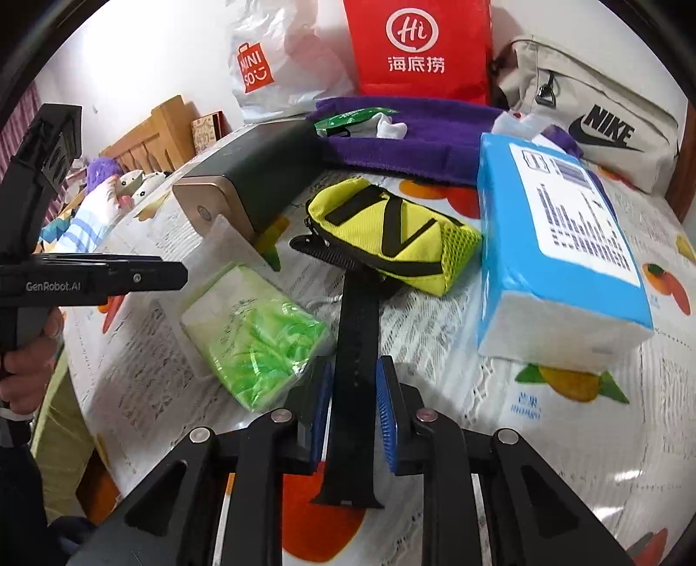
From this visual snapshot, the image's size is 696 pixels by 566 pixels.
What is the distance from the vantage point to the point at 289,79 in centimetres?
34.0

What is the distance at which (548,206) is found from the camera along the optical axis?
10.0 centimetres

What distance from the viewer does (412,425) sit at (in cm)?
7.6

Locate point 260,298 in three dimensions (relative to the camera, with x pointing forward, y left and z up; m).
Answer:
(0.128, 0.046, -0.001)

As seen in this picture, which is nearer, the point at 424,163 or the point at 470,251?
the point at 470,251

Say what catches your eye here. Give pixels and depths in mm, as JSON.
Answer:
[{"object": "black strap", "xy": [355, 348], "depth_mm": 130}, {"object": "yellow pouch", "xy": [392, 235], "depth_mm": 151}]

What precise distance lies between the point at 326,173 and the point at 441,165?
4.52 inches

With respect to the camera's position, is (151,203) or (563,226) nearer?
(563,226)

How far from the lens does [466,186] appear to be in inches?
8.19

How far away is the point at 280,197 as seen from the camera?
8.24 inches

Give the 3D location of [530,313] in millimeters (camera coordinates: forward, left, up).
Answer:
(85, -67, -7)

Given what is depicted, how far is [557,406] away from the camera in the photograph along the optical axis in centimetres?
9.7

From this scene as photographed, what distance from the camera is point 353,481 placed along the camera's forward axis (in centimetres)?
9.6

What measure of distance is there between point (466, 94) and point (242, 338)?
446mm

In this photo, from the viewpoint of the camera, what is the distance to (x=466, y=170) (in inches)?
7.63

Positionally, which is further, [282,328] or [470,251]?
[470,251]

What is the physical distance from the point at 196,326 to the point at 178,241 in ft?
0.51

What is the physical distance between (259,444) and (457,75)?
47.8 cm
